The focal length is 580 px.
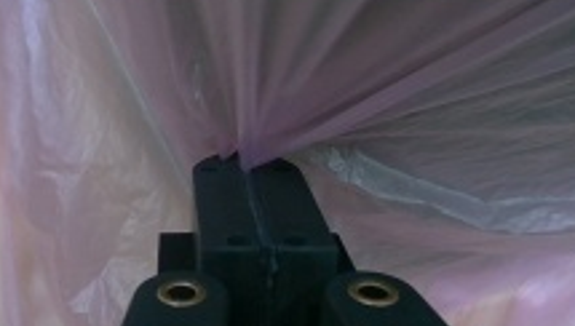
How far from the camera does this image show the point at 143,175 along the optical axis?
159mm

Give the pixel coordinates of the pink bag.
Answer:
(431, 36)

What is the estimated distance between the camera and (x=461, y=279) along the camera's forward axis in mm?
154

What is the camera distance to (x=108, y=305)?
137 mm

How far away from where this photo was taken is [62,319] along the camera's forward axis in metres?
0.14

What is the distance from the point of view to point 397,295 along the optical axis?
78 millimetres

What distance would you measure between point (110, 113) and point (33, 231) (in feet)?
0.13

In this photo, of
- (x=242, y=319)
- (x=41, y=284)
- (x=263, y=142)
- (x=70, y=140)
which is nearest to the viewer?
(x=242, y=319)

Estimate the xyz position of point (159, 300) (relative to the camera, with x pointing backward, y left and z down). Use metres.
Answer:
(-0.073, 0.017, 0.018)

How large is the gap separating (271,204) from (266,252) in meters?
0.01

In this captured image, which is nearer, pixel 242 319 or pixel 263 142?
pixel 242 319

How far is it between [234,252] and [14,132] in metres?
0.11

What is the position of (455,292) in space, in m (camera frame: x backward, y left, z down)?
(-0.153, -0.042, 0.033)

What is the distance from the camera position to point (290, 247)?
3.38 inches

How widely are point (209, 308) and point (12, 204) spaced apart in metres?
0.10

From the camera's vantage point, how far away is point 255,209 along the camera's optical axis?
0.10 metres

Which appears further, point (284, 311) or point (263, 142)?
point (263, 142)

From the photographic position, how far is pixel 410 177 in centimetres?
14.2
